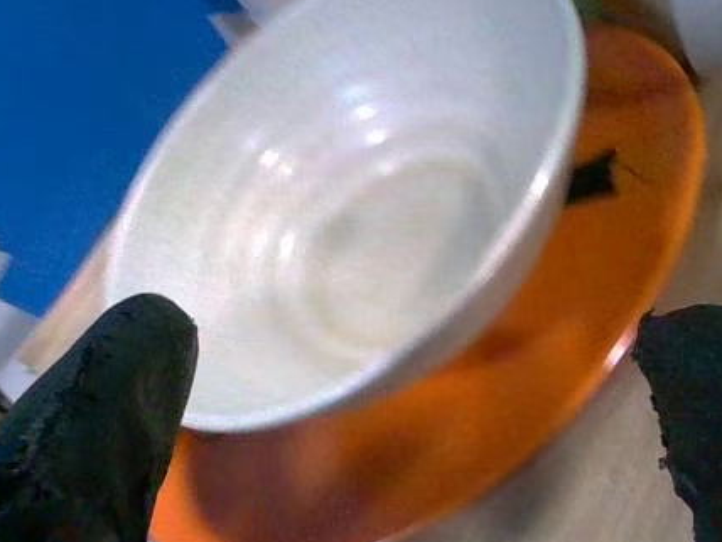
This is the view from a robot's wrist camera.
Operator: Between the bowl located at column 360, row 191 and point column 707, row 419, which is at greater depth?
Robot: the bowl located at column 360, row 191
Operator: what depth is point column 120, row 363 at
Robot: 8.0 centimeters
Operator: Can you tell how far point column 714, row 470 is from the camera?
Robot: 8.1 centimeters
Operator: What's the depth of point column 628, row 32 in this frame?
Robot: 20.0 centimeters
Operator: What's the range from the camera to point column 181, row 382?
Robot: 9.3 centimeters
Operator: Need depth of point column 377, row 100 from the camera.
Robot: 23.2 centimeters
